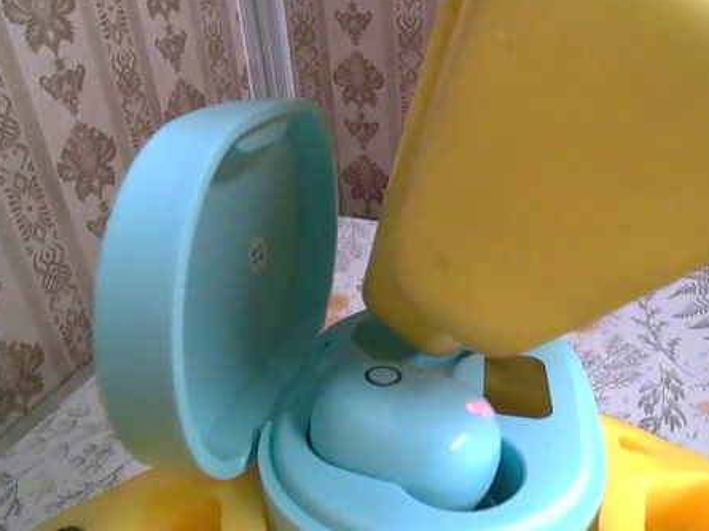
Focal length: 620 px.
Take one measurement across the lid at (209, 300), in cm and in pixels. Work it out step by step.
Physical span ≈ 4.3 cm
Endpoints: (177, 468), (248, 102)
Apparent span = √((248 − 177)² + (468 − 102)²) = 373 px
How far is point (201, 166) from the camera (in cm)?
6.4
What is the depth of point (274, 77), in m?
0.784
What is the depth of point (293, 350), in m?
0.101
